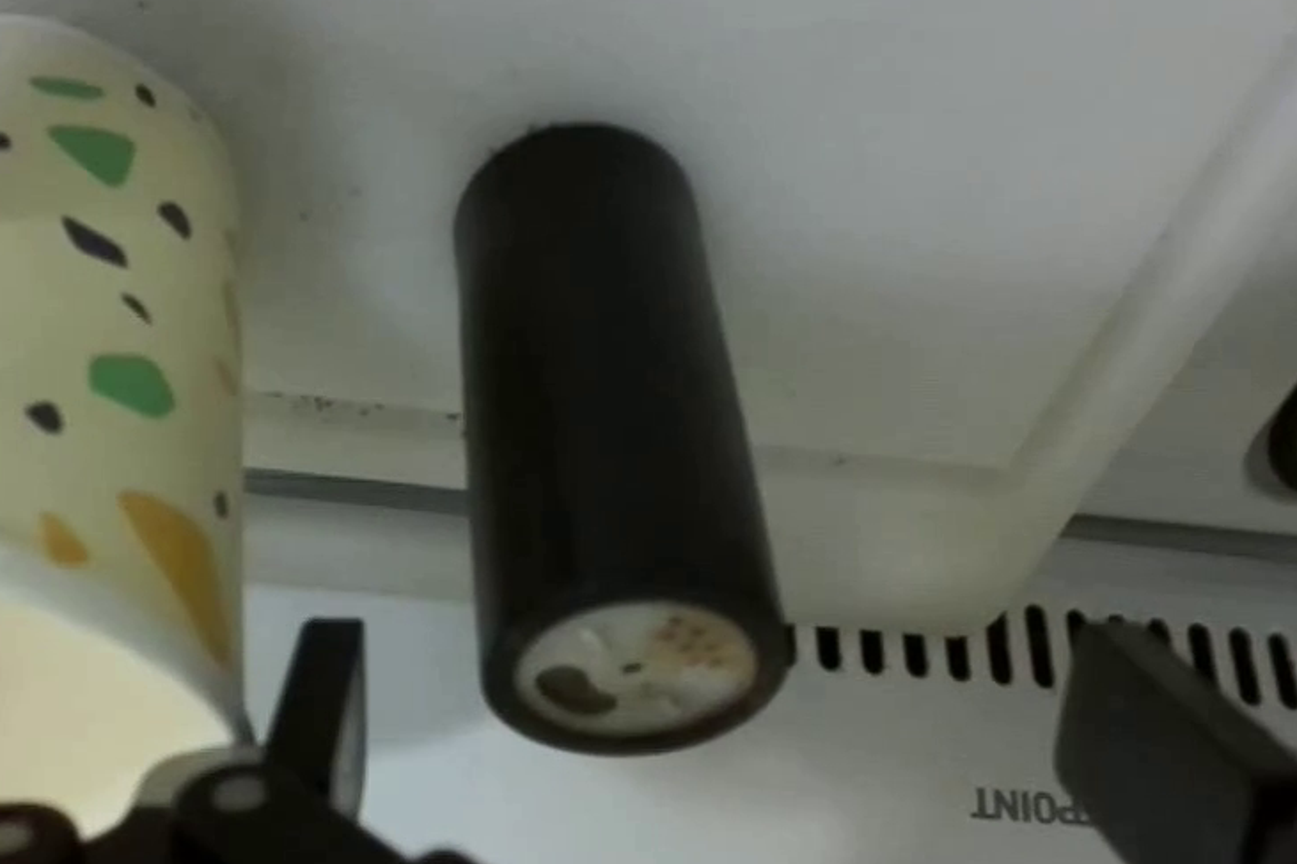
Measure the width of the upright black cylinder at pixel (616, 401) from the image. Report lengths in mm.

About 37 millimetres.

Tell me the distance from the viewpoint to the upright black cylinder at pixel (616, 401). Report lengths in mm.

About 167 millimetres.

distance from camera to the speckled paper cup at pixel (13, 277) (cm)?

About 15 centimetres.

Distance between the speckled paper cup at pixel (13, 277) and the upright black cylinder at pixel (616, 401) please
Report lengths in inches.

About 3 inches.

